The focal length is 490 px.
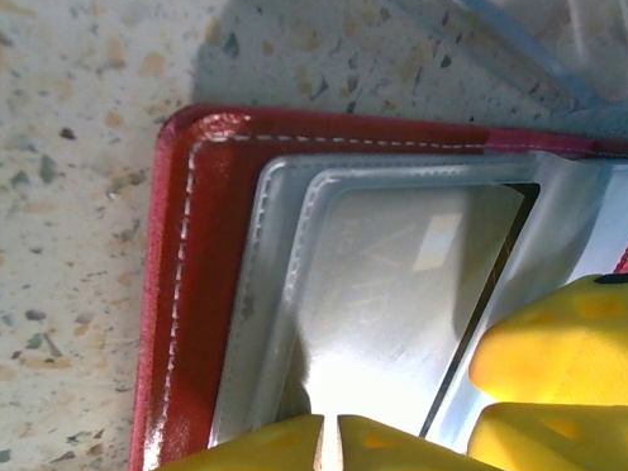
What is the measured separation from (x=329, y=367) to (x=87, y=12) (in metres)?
0.062

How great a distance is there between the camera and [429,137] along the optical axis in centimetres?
7.6

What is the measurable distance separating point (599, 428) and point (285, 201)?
0.210 feet

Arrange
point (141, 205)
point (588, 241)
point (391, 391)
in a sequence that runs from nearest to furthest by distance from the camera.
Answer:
1. point (141, 205)
2. point (391, 391)
3. point (588, 241)

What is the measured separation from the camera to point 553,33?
3.53 inches

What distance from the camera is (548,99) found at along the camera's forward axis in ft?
0.326

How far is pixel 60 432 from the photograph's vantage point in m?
0.069

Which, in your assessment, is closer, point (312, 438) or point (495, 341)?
point (312, 438)

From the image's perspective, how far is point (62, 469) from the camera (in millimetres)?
73

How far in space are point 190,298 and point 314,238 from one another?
0.018 m

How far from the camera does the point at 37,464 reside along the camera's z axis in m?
0.069

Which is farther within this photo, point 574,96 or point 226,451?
point 574,96

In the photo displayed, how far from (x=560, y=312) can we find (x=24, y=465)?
0.108 meters

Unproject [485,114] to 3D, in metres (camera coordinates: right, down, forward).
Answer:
(0.031, -0.022, 0.090)

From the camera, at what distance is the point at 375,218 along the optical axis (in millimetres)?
72

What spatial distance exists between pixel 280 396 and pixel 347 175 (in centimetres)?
3.9

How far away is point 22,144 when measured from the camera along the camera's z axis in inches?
1.94

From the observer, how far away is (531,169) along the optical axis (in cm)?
9.1

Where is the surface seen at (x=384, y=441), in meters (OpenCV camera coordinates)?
(0.011, 0.032, 0.075)

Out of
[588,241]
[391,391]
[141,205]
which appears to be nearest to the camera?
[141,205]

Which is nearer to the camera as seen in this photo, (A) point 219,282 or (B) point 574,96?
(A) point 219,282

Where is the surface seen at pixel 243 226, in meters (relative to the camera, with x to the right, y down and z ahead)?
(-0.009, -0.001, 0.062)

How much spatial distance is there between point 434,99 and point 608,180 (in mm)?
60
